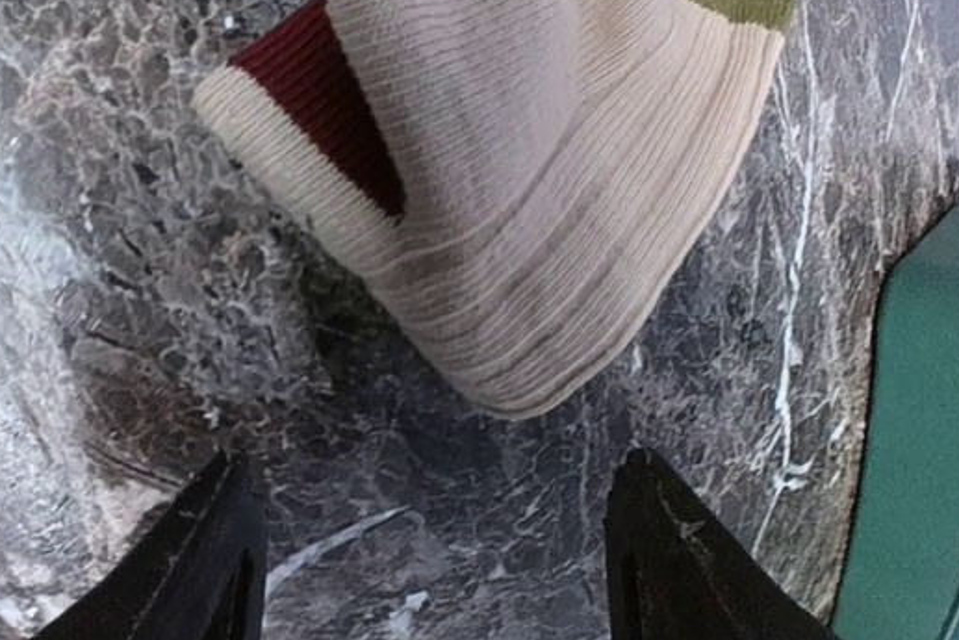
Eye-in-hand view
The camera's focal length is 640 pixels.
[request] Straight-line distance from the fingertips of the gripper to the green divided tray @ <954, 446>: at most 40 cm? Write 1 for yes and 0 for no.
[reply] 1
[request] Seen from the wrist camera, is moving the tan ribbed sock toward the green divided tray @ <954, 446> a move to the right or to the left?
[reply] right
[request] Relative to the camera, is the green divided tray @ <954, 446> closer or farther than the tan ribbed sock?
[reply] farther
